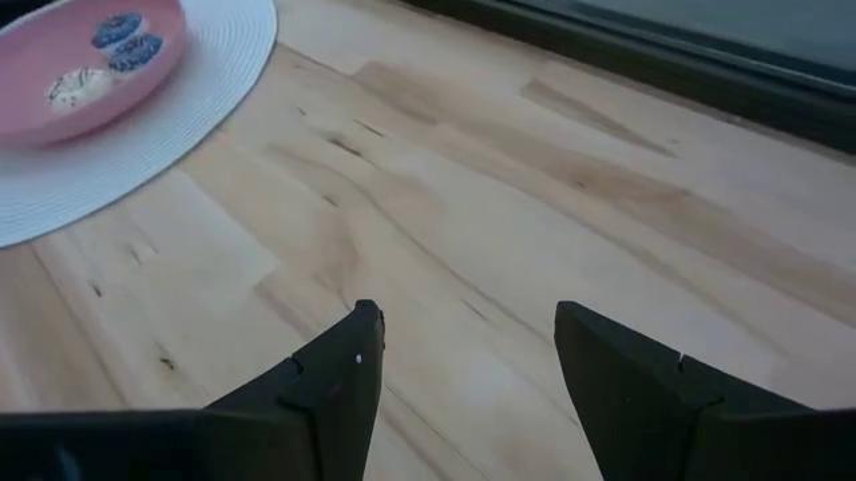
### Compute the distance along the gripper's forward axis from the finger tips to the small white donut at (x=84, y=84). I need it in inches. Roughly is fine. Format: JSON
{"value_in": 10}

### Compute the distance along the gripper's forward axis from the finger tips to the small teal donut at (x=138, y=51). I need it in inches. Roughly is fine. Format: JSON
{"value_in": 11}

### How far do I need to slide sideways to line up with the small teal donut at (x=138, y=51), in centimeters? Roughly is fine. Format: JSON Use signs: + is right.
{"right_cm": -24}

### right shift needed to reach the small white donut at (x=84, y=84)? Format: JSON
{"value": false}

